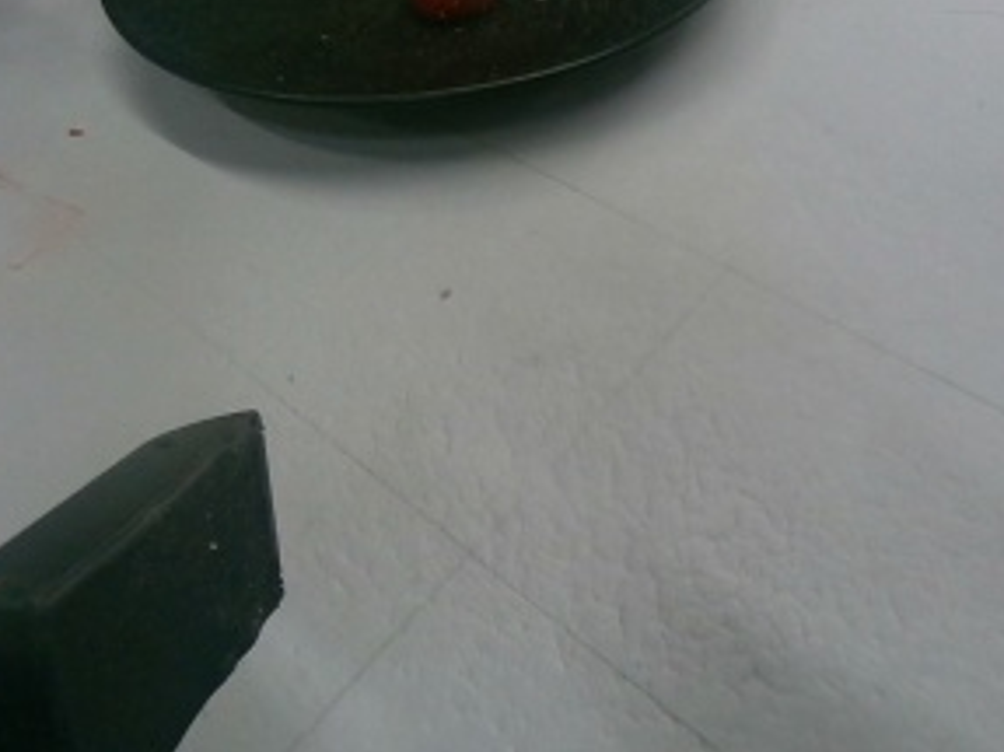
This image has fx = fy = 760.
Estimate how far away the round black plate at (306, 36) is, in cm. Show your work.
Real size ≈ 14.7 cm
Edges: (124, 38), (648, 38)
Size in the image = 648 - 124 = 524 px
Depth = focal length × real size / size in the image = 760 × 14.7 / 524 = 21.3 cm
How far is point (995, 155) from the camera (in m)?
0.205
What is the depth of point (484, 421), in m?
0.165
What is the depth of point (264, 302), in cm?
18.7
